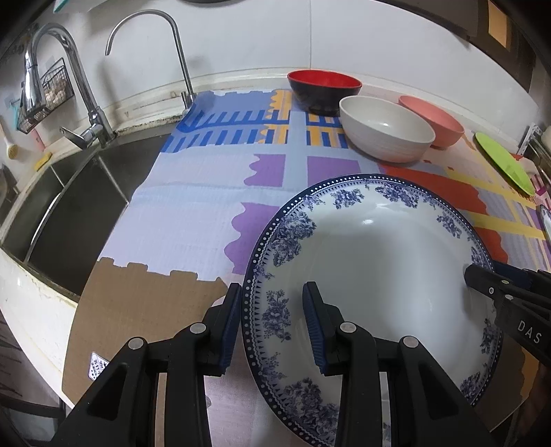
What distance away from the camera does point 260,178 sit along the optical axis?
8.47 inches

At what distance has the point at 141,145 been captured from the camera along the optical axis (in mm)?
330

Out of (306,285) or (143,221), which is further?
(143,221)

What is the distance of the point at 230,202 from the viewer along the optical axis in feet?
0.643

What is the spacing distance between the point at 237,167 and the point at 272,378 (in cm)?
20.5

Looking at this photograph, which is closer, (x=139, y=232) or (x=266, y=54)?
(x=139, y=232)

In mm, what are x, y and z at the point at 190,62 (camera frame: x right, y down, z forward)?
(-175, -342, 327)

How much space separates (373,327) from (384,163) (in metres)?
0.194

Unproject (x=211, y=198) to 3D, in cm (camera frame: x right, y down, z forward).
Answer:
(-6.3, -2.5, 20.1)

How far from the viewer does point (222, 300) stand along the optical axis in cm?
13.9

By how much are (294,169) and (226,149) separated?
9.5 centimetres

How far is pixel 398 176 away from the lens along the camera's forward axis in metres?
0.216

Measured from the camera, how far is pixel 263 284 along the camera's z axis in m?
0.119

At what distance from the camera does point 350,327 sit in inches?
2.90

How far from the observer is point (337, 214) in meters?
0.158

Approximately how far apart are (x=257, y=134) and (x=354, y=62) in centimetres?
27.1

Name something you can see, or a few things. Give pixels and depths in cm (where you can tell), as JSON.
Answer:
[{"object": "mat", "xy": [191, 220], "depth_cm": 18.6}, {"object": "pink bowl", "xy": [438, 120]}, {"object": "red-and-black bowl", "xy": [324, 85]}, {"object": "white bowl", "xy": [386, 132]}, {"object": "green plate", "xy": [503, 161]}, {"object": "steel sink", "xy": [67, 213]}]

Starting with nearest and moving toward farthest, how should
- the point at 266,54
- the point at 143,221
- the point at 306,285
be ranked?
the point at 306,285
the point at 143,221
the point at 266,54
